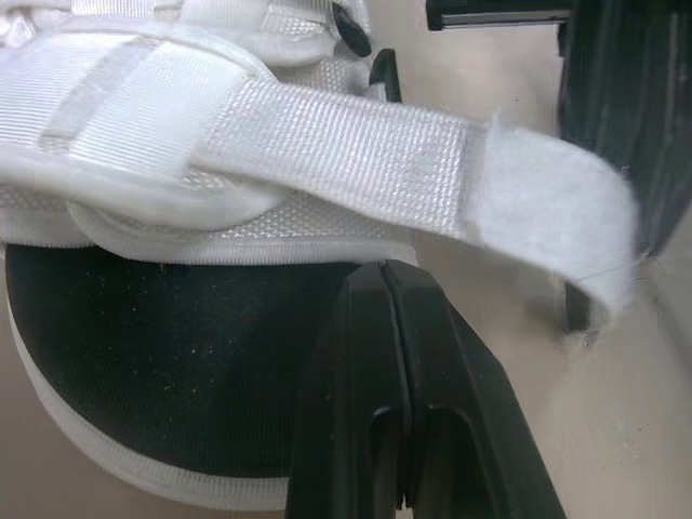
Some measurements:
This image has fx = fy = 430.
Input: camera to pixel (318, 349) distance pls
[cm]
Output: 6.7cm
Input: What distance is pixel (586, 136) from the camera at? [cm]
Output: 8.0cm
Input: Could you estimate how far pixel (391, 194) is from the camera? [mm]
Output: 79mm
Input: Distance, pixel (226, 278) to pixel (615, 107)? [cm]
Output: 8.7cm
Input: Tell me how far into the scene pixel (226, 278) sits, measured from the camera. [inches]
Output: 3.9in
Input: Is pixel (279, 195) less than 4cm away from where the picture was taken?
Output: no
